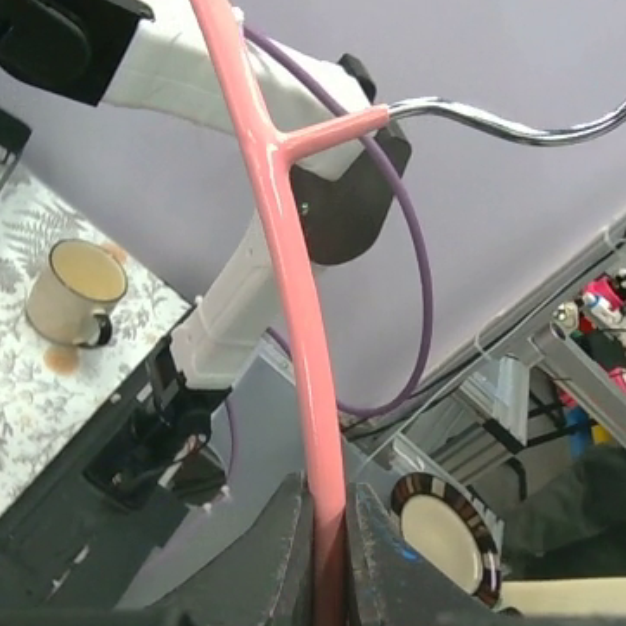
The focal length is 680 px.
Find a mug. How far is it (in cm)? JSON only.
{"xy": [78, 287], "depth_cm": 72.3}
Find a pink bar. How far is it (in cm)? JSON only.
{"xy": [270, 153], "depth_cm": 12.4}
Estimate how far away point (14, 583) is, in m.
0.597
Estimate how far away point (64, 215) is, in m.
0.902
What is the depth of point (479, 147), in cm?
78.7
